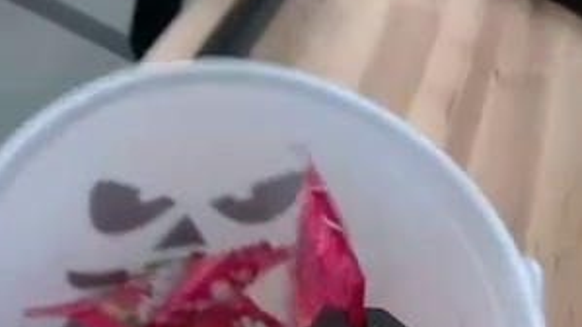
Operator: Given the spot at <514, 67> and the spot at <94, 45>, return the one closer to the camera.
[A] the spot at <514, 67>
[B] the spot at <94, 45>
Robot: A
Operator: checking depth order, the spot at <374, 34> or the spot at <429, 298> nearer the camera?
[A] the spot at <374, 34>
[B] the spot at <429, 298>
Robot: B
Operator: camera to the spot at <195, 37> distance pls
[A] 338 mm
[B] 500 mm
[C] 740 mm
Robot: A
Operator: From where this photo was taken, how far away is the spot at <294, 84>?
[A] 194 mm
[B] 1163 mm
[C] 640 mm
[D] 352 mm
Robot: A
Operator: Estimate depth: the spot at <279, 195>.
[A] 136 mm
[B] 226 mm
Robot: B
